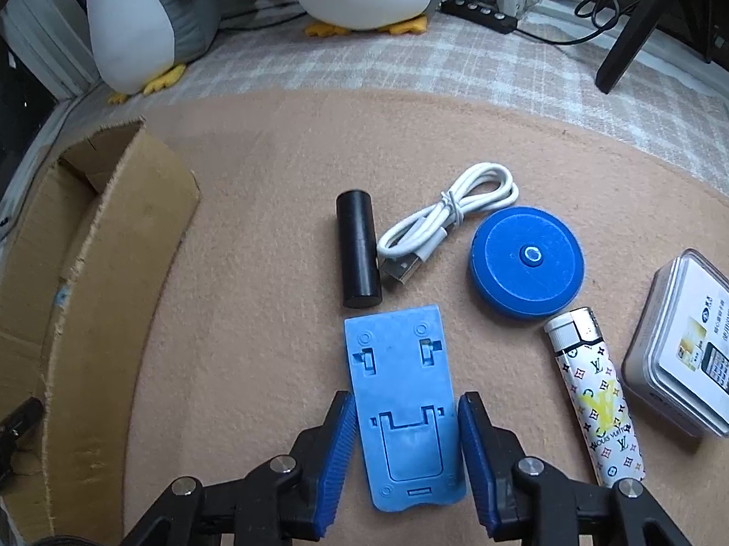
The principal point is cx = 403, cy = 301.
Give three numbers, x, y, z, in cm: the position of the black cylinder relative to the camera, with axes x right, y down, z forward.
(-2.1, -3.2, 14.1)
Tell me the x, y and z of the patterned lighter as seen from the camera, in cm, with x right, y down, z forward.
(7.2, 1.8, 12.4)
